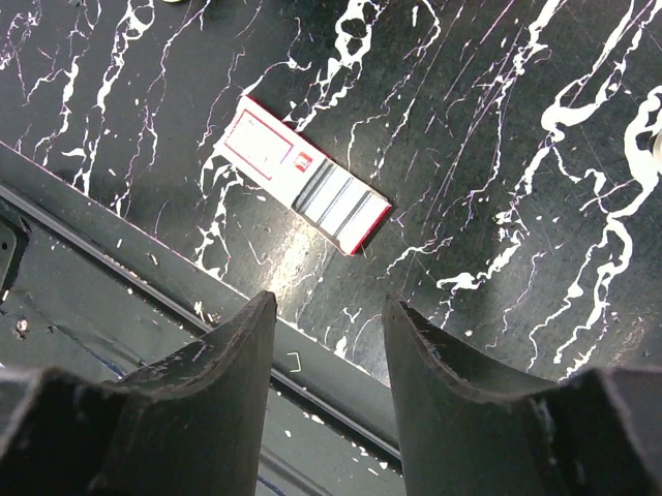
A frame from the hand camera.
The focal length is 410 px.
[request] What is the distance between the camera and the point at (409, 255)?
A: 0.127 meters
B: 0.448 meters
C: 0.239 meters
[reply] C
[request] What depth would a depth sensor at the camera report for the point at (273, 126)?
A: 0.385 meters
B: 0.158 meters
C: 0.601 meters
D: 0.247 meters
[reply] D
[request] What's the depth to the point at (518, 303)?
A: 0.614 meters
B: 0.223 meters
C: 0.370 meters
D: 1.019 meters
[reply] B
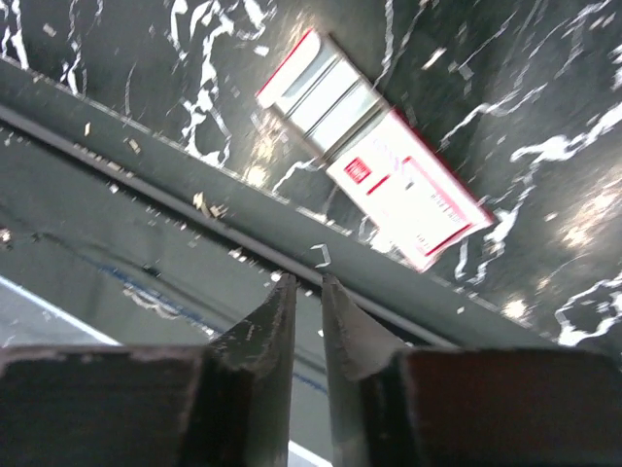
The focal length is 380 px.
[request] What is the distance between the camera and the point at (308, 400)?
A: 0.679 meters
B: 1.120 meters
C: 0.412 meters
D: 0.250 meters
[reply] D
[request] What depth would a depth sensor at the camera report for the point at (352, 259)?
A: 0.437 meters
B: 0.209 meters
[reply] B
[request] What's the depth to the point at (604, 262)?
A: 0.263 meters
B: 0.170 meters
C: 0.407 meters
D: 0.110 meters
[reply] B
